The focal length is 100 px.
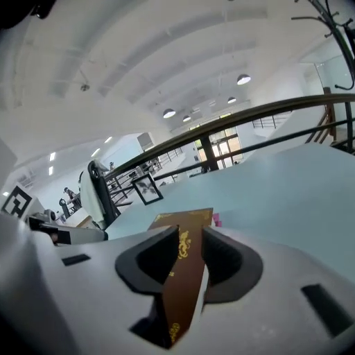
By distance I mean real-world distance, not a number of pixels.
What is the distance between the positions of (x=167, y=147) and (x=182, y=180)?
0.848ft

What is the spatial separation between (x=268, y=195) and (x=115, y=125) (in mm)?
4334

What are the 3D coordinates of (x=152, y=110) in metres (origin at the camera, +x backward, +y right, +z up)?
(-4.946, -1.413, 3.507)

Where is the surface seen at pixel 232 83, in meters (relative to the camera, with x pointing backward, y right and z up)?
(-3.609, 2.576, 4.666)

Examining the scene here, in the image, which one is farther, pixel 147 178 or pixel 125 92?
pixel 125 92

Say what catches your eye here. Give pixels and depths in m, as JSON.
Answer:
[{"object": "brown book", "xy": [182, 224], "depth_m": 0.203}]

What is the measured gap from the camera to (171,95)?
421.6 centimetres

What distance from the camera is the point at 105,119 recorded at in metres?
2.898

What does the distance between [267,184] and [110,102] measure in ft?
15.321

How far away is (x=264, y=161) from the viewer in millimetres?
414

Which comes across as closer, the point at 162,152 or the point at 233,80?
the point at 162,152

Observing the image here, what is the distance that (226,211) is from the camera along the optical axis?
0.282 meters

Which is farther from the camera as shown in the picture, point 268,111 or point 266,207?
point 268,111

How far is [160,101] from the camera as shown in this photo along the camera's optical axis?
4.415 metres

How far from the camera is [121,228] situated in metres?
0.444

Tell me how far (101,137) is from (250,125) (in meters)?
7.296

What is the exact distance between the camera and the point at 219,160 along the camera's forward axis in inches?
26.24

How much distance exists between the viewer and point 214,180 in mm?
488
